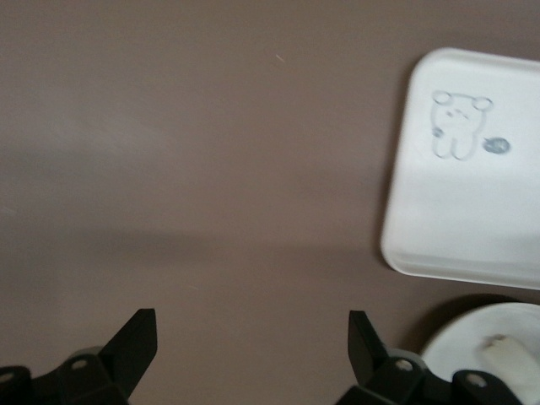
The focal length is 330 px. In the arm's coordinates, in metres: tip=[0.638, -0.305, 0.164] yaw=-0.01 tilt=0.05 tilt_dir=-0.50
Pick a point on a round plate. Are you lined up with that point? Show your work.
Round plate: pixel (452, 352)
Going straight down, the gripper lands at: (255, 248)
Offset right in the picture ≈ 0.209 m
Offset up in the picture ≈ -0.121 m
Picture right, in the arm's axes = (cos(yaw), sin(yaw)) = (cos(-0.01), sin(-0.01)) = (1.000, -0.010)
Picture up, in the arm's axes = (-sin(yaw), cos(yaw)) = (0.010, 1.000)
Move = offset right × picture right + offset up × picture up = 0.209 × (1.000, -0.010) + (-0.121) × (0.010, 1.000) = (0.208, -0.123) m
Goal = tip + move = (0.638, -0.305) + (0.208, -0.123) = (0.846, -0.428) m
Distance to move = √(0.208² + (-0.123)²) = 0.242 m
Lined up (within 0.02 m)? 0.242 ≥ 0.02, so no
